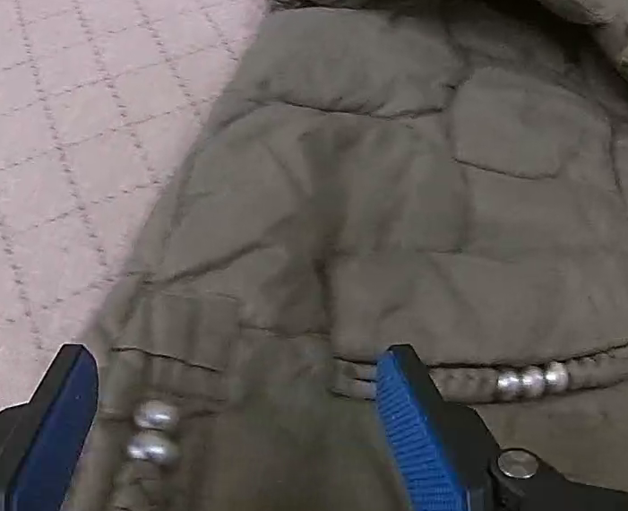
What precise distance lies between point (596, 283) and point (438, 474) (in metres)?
0.146

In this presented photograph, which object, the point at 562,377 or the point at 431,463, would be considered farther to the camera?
the point at 562,377

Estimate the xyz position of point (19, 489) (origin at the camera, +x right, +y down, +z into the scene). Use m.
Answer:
(-0.042, 0.036, 0.068)

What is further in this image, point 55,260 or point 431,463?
point 55,260

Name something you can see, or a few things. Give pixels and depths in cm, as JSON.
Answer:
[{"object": "olive quilted coat", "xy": [511, 185], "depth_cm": 22.7}, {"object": "pocket snaps", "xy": [154, 452], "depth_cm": 12.2}]

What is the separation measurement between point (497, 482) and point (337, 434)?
82mm

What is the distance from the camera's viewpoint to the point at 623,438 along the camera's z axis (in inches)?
6.61

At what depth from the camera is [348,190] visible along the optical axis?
0.206 metres

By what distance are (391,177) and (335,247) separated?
0.131 ft

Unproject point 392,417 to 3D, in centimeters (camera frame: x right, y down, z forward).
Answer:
(1.7, 3.3, 11.0)

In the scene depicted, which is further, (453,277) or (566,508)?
(453,277)

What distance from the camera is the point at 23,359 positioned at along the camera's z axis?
176mm

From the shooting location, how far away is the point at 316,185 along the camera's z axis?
19.5 centimetres

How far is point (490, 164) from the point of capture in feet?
0.762

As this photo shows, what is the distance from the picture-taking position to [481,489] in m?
0.076

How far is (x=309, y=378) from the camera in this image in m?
0.161

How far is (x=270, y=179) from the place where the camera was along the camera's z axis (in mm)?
187

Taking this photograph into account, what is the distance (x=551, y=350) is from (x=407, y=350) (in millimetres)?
95
